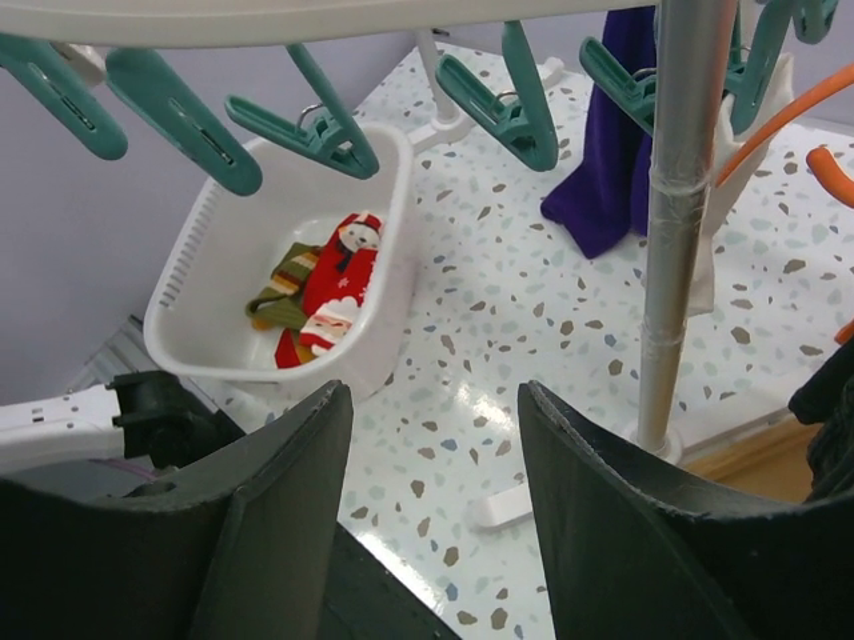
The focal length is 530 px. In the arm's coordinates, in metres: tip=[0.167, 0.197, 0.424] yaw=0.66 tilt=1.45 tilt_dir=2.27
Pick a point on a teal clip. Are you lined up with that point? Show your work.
Teal clip: at (227, 167)
Spot straight below the gripper: (569, 574)
Gap right in the picture ≈ -0.065 m
Gap up in the picture ≈ 0.081 m
Picture right, in the arm's axes = (cos(yaw), sin(yaw)) = (cos(0.66), sin(0.66)) = (0.790, 0.613)
Picture up, in the arm's axes = (-sin(yaw), cos(yaw)) = (-0.613, 0.790)
Move = gap right × picture right + gap up × picture up = -0.065 × (0.790, 0.613) + 0.081 × (-0.613, 0.790) = (-0.101, 0.024) m
Goal = tip + move = (0.167, 0.197) + (-0.101, 0.024) = (0.066, 0.221) m
Length of the move = √((-0.101)² + 0.024²) = 0.104 m
Lined up (within 0.02 m)? 0.104 ≥ 0.02, so no
